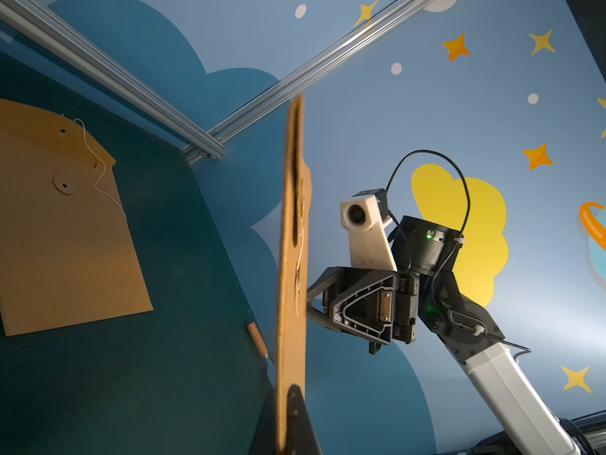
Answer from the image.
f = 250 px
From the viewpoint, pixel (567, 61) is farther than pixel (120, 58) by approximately 0.22 meters.
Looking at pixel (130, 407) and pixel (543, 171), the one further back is pixel (543, 171).
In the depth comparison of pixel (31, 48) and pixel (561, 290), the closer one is pixel (31, 48).
